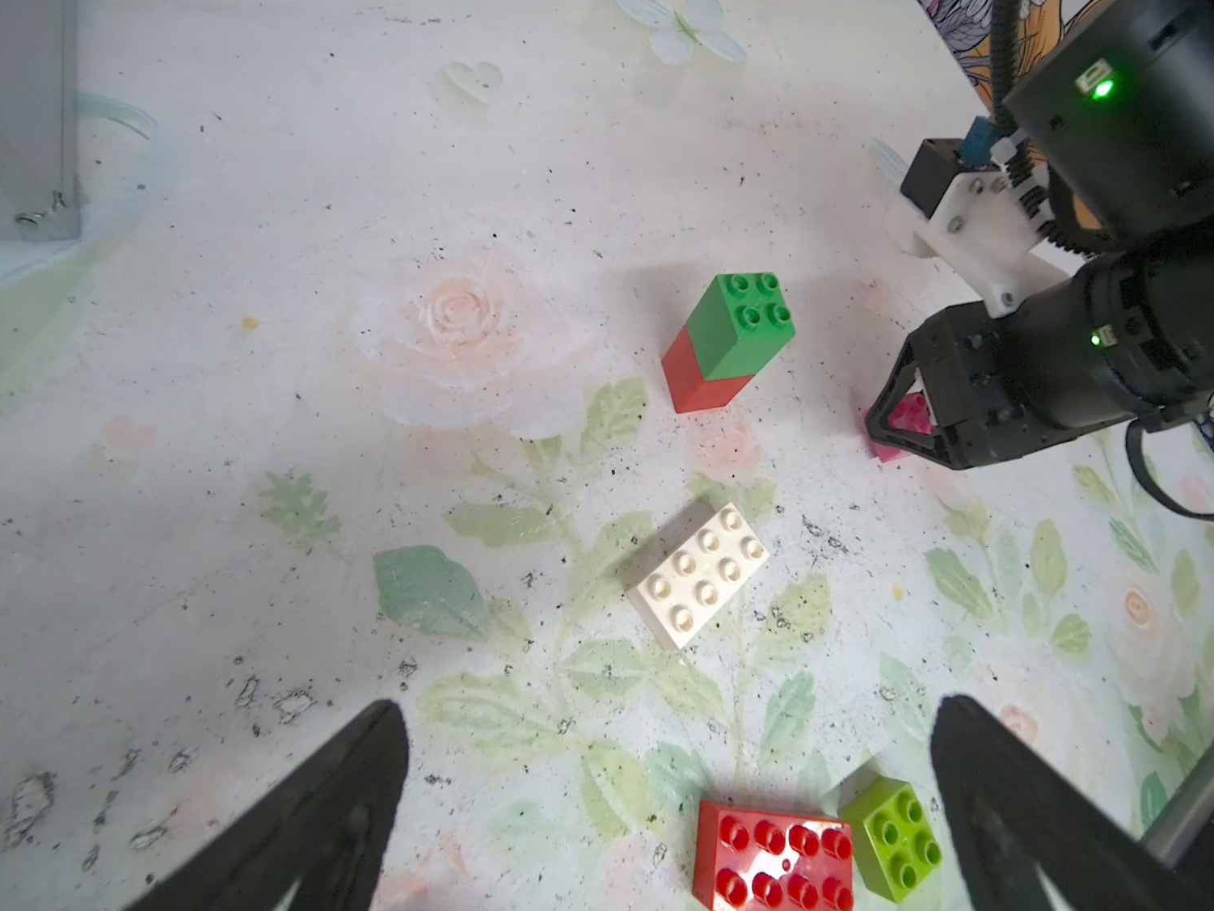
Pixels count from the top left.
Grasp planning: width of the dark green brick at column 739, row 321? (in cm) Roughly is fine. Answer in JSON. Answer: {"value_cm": 5}
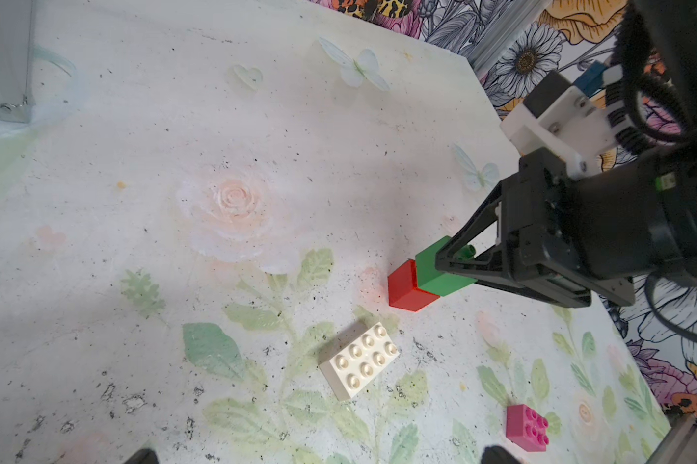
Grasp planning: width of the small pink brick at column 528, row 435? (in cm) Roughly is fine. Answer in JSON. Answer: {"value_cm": 4}
